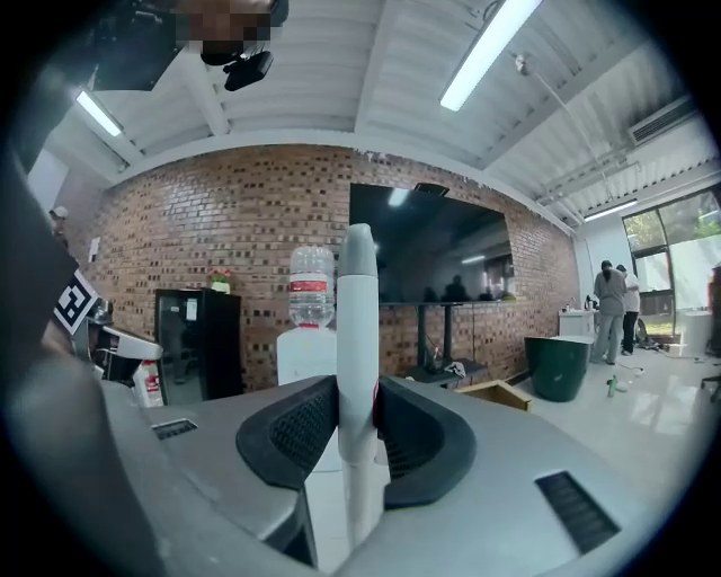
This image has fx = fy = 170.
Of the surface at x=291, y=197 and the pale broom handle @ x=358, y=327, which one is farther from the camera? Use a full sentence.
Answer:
Of the pale broom handle @ x=358, y=327 and the surface at x=291, y=197, the more distant from the viewpoint is the surface at x=291, y=197.
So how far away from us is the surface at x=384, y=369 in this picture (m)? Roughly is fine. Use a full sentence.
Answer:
From the viewpoint of this photo, the surface at x=384, y=369 is 1.3 m away.
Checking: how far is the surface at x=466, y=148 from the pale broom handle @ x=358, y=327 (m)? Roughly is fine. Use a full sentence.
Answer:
The distance from the surface at x=466, y=148 to the pale broom handle @ x=358, y=327 is 2.9 m.
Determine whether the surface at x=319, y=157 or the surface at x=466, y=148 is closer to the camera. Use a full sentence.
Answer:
Between the surface at x=319, y=157 and the surface at x=466, y=148, the lens is nearest to the surface at x=319, y=157.
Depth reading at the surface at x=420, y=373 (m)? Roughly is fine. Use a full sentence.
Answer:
Relative to the camera, the surface at x=420, y=373 sits at a depth of 0.9 m.
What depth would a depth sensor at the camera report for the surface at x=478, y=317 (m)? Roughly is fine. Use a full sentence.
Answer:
From the viewpoint of this photo, the surface at x=478, y=317 is 1.5 m away.
